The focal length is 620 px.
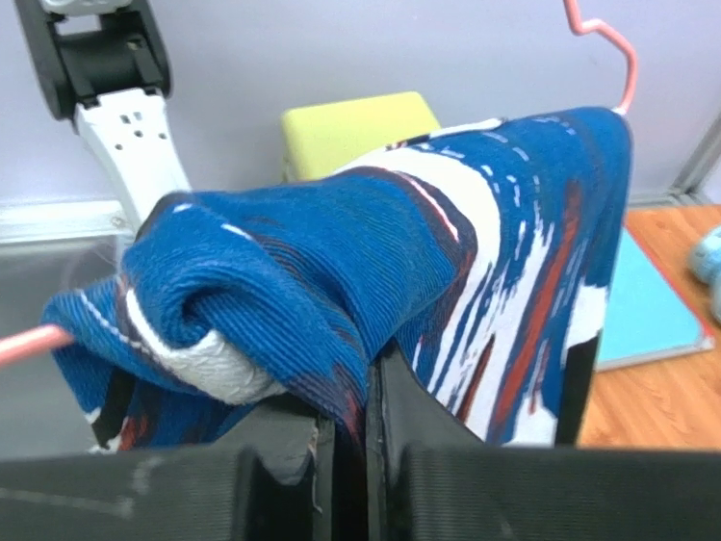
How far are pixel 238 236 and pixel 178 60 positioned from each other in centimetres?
59.3

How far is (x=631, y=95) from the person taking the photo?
834mm

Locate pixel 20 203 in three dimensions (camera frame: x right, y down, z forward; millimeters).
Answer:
(-382, -75, 693)

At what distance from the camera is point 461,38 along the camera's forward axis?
70.1cm

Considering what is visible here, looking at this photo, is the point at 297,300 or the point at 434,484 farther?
the point at 297,300

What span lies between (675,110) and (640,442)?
1.629 ft

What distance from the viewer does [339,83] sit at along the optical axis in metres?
0.703

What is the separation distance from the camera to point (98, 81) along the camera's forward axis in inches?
18.21

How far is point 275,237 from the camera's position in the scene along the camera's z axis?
0.365ft

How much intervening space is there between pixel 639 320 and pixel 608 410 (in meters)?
0.132

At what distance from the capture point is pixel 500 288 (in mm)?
174

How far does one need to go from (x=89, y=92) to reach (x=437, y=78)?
414 millimetres

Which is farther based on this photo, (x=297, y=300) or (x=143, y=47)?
(x=143, y=47)

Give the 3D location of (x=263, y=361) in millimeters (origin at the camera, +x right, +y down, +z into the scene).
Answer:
(-15, 14, 96)

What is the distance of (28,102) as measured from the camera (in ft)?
2.007

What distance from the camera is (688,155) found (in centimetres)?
95.7

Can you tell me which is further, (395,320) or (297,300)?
(395,320)

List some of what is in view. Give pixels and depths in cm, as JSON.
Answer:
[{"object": "trousers", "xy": [444, 260], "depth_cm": 14.5}]
